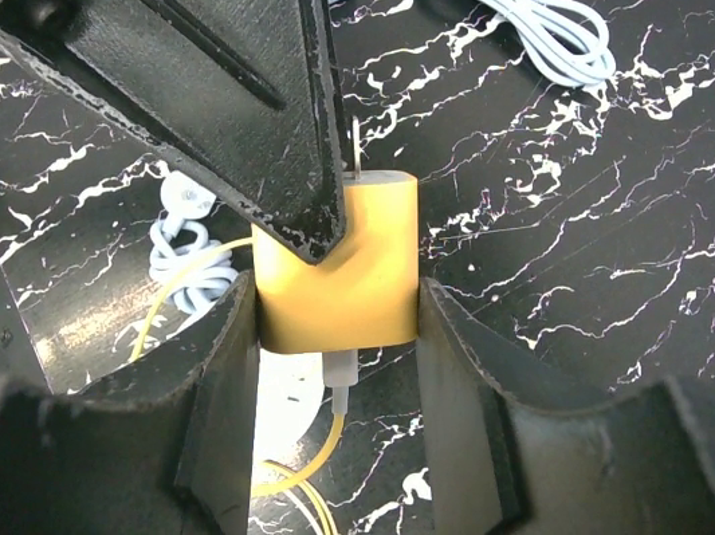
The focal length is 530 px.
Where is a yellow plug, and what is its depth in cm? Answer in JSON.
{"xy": [353, 301], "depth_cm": 12.8}
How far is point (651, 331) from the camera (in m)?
0.370
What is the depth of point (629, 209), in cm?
39.6
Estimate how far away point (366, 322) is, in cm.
13.0
